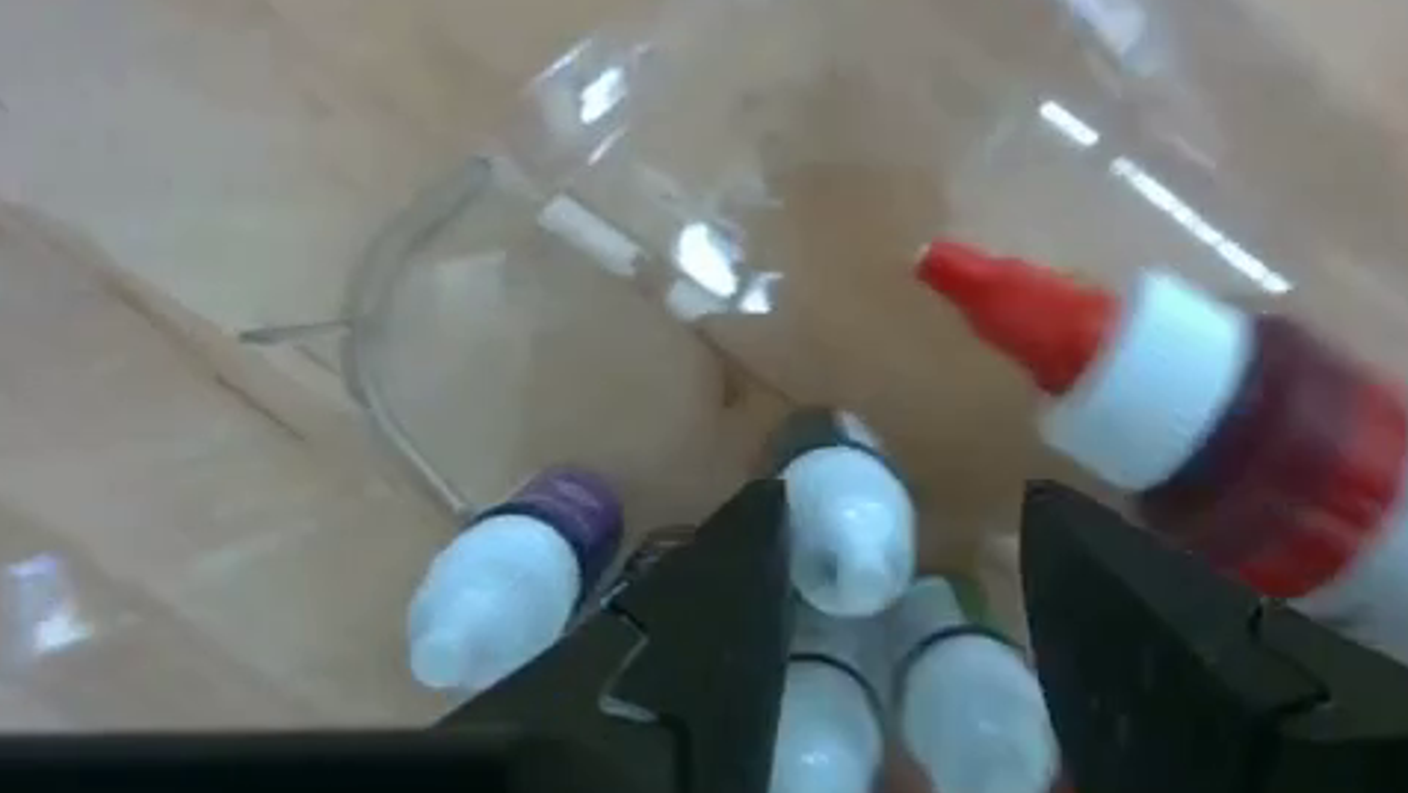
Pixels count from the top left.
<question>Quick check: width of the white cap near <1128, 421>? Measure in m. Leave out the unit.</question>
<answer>0.016</answer>
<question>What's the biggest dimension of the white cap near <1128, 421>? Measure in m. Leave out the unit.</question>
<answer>0.027</answer>
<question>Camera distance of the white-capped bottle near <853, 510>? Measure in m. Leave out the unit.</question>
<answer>0.115</answer>
